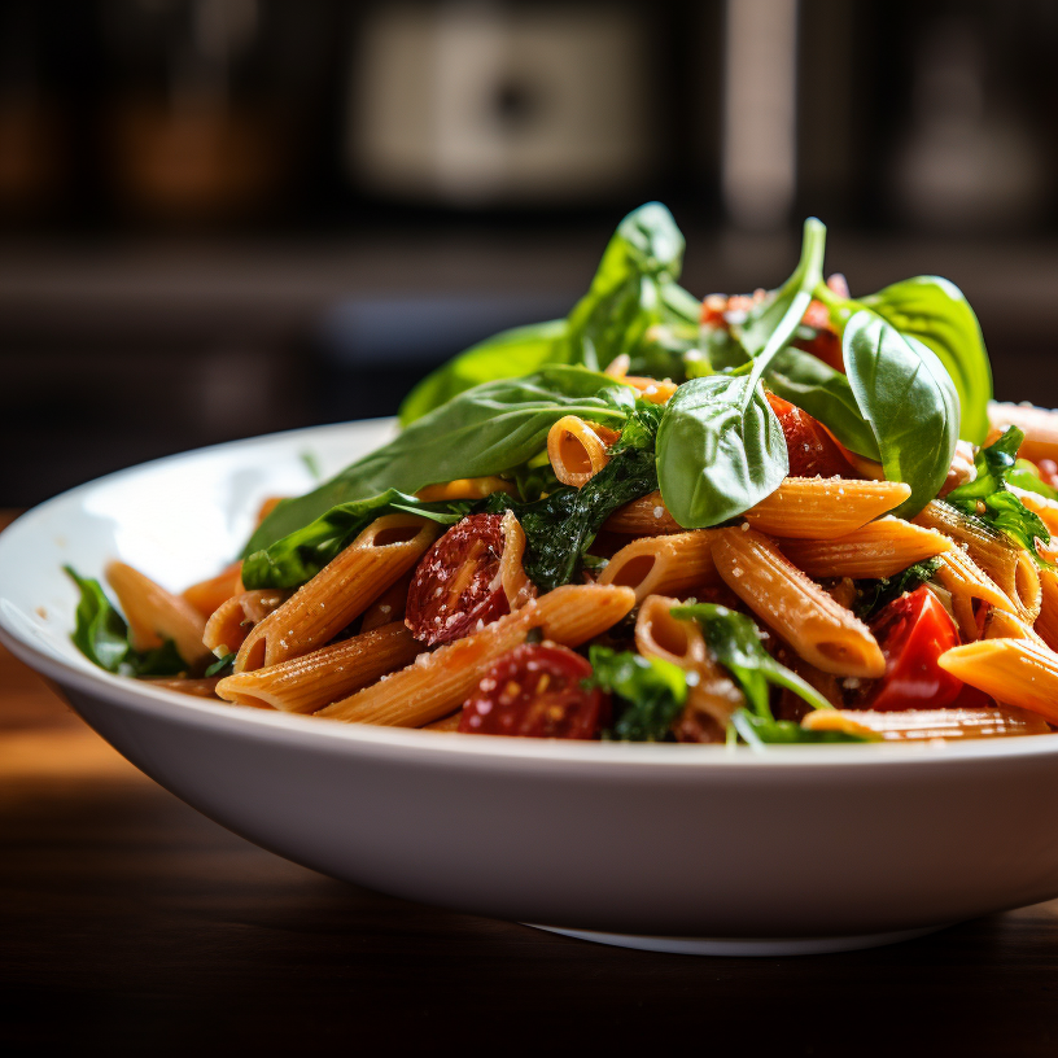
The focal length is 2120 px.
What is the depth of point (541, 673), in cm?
34.8
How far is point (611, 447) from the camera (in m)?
0.386
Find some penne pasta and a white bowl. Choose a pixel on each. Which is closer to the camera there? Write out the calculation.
Penne pasta: pixel (481, 652), depth: about 36.2 cm
White bowl: pixel (668, 796), depth: about 30.4 cm
Comparison: 30.4 < 36.2
Answer: white bowl
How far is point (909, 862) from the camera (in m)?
0.319
